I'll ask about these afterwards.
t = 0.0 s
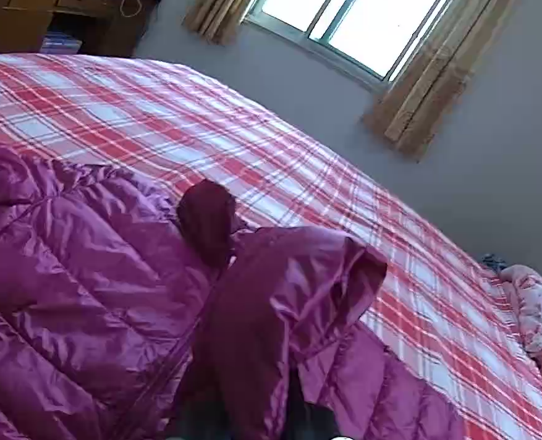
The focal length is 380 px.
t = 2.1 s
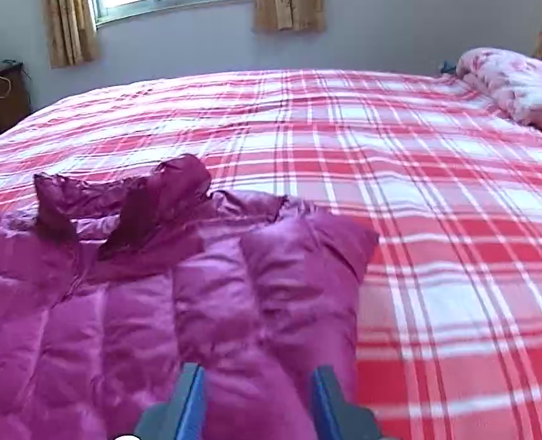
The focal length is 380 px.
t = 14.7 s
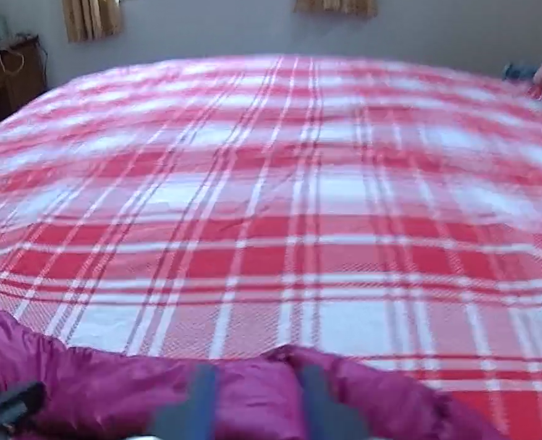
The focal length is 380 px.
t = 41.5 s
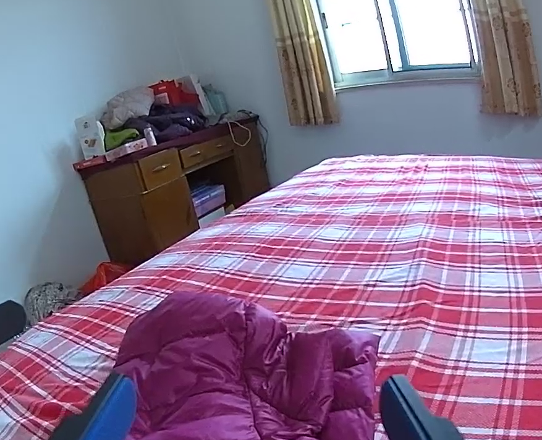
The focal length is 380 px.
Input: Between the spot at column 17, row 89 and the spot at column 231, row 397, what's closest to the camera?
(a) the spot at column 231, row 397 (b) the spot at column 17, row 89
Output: a
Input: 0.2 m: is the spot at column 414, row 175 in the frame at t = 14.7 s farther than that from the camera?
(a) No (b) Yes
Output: b
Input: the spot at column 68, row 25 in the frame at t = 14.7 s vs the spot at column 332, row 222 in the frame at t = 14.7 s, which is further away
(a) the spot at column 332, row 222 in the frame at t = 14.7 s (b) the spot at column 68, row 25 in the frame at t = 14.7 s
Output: b
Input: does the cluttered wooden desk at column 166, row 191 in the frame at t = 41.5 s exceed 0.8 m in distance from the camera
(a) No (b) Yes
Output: b
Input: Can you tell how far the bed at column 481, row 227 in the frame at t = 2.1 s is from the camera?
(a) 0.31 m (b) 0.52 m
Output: a
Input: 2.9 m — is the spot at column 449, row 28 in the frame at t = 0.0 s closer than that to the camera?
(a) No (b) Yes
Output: b
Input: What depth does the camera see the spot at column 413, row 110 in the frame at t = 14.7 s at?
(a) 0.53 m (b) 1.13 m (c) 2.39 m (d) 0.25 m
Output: a
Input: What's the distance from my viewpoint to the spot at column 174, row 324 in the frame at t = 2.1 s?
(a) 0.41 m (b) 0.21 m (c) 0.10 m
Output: b
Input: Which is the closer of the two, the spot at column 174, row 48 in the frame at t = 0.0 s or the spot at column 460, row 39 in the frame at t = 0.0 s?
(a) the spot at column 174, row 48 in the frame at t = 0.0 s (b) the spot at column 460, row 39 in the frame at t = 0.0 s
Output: b
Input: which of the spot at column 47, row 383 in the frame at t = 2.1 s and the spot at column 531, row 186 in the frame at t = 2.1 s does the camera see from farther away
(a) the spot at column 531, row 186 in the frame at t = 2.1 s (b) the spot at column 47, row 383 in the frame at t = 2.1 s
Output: a
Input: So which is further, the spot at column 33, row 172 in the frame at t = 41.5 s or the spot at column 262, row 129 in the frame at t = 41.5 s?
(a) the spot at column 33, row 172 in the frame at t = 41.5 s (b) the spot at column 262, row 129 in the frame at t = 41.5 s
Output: b
